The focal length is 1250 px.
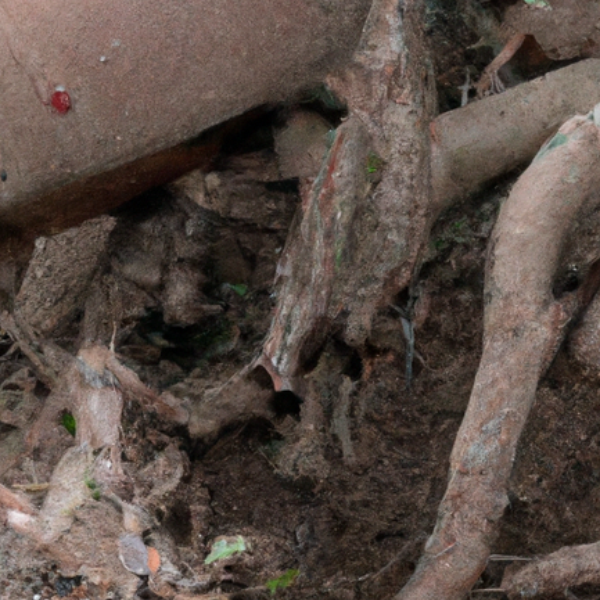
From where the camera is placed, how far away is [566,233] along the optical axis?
7.66ft

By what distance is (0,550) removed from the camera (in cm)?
213

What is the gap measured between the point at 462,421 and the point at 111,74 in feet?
3.12

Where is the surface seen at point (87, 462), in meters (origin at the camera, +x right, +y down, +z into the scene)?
(-0.40, 0.31, 2.36)

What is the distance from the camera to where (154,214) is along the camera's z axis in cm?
291

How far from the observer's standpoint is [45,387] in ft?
9.18

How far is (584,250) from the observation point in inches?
95.6

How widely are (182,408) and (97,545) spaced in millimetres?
513

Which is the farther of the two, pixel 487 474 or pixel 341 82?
pixel 341 82

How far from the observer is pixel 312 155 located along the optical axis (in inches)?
109

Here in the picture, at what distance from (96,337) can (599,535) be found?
1.19m

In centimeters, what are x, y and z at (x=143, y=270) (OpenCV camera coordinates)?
(-37, -7, 291)

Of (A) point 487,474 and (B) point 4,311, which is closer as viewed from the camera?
(A) point 487,474

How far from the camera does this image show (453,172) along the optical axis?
8.67 feet

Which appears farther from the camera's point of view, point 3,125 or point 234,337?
point 234,337

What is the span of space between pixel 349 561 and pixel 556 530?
397 mm

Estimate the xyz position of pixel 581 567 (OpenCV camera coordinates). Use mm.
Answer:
(489, 465, 2166)

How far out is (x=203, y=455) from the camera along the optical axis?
8.64 ft

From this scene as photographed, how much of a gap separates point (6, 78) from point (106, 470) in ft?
2.47

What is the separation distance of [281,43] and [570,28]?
62cm

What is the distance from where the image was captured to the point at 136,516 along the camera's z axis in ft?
7.32
